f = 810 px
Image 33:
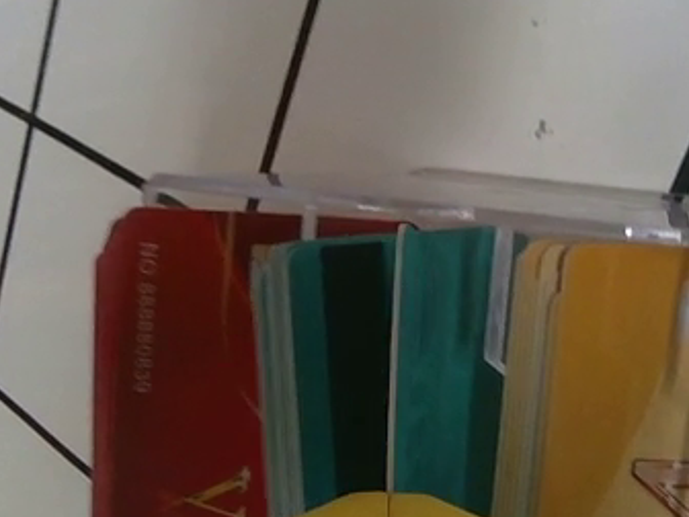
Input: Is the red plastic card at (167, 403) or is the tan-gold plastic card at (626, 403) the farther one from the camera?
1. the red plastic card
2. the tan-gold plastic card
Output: 1. the red plastic card
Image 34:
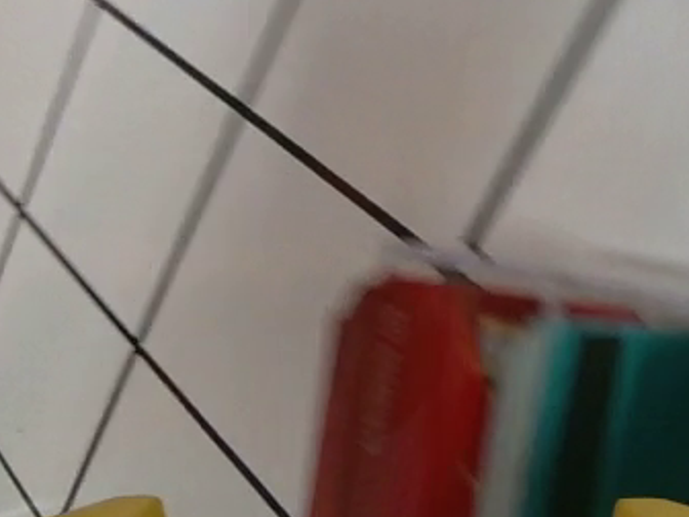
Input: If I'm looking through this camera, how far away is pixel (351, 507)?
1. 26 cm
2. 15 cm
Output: 2. 15 cm
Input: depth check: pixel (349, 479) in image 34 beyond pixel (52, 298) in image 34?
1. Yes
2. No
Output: 2. No
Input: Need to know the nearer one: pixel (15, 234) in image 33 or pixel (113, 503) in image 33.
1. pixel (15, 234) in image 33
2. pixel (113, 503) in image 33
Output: 2. pixel (113, 503) in image 33
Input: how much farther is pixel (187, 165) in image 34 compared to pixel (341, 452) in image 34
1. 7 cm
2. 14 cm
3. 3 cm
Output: 2. 14 cm
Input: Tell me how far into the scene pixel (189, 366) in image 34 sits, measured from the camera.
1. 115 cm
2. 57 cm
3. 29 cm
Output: 3. 29 cm
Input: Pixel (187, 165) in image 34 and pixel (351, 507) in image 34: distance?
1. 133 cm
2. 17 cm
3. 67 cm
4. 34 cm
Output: 2. 17 cm
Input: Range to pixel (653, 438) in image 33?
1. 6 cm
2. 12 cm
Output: 2. 12 cm
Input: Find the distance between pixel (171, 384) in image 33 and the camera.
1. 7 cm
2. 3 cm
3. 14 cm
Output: 3. 14 cm
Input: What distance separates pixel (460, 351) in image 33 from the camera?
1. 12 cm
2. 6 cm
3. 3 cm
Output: 1. 12 cm
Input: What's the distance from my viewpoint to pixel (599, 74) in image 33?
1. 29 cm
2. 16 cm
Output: 2. 16 cm
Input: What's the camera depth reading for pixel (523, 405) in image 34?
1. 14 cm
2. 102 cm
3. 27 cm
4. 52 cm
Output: 1. 14 cm
